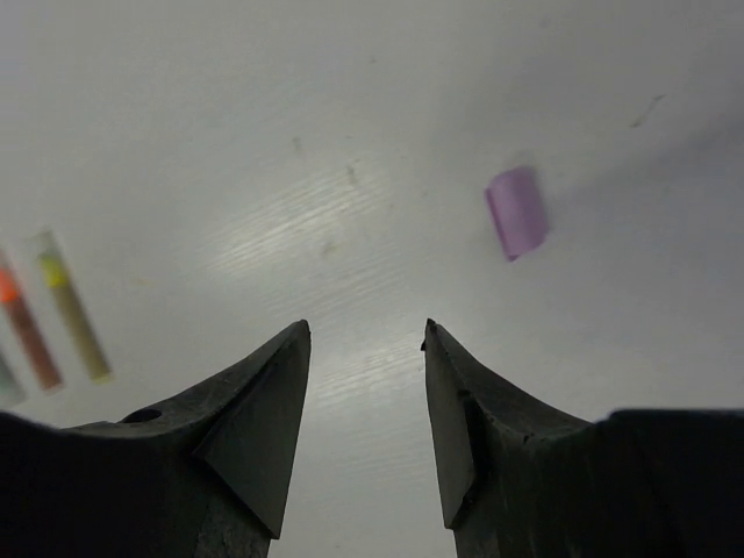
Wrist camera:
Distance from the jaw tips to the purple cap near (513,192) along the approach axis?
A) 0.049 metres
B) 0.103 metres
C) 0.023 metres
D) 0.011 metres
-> B
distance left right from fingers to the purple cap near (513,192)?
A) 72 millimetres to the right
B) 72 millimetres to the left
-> A
